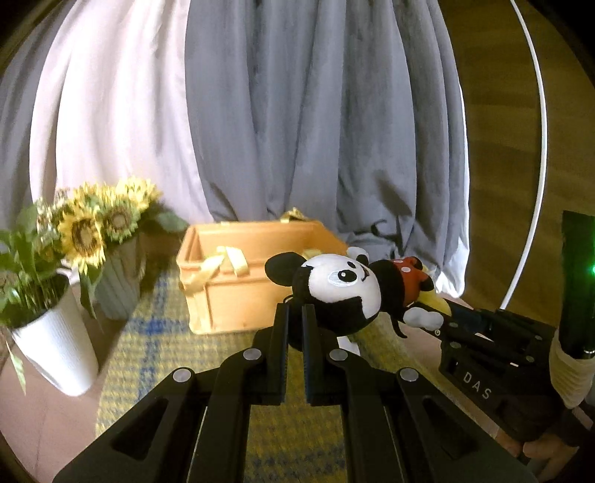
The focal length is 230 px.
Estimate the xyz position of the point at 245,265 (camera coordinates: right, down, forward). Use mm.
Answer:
(-68, 18, 317)

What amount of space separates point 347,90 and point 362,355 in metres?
0.597

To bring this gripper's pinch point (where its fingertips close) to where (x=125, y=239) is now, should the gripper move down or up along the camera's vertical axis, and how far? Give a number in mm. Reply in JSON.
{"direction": "up", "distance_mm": 57}

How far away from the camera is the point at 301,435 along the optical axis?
0.211 metres

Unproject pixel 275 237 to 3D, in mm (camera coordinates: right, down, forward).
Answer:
(-42, -33, 507)

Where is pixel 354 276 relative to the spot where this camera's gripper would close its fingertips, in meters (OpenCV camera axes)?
(0.037, -0.020, 0.006)

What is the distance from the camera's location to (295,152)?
483 millimetres

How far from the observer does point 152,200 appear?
375 mm

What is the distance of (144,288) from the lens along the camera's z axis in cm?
42.3

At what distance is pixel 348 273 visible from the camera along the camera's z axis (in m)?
0.138

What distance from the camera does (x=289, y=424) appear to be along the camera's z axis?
226 millimetres

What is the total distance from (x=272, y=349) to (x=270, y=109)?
1.521 ft

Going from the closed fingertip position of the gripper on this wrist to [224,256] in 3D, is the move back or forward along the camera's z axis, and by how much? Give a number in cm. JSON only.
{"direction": "forward", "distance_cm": 17.9}

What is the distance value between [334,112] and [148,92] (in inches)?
15.96

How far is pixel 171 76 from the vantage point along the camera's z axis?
13.86 inches

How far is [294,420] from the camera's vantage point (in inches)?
9.17

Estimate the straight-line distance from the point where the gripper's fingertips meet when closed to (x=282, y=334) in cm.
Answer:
4.5

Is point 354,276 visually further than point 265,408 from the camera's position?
No

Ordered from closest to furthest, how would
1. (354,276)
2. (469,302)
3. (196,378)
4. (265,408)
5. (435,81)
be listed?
(196,378) → (354,276) → (265,408) → (435,81) → (469,302)

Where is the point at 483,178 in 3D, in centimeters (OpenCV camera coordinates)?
(48.7, -19.1, 41.7)

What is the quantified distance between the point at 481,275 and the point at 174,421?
0.666 meters

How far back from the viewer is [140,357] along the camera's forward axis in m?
0.279

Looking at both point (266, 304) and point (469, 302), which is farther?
point (469, 302)

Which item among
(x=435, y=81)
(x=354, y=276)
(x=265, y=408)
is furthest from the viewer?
(x=435, y=81)

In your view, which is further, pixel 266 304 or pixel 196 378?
pixel 266 304

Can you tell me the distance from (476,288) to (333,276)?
57.6 centimetres

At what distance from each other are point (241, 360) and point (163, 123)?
20.51 inches
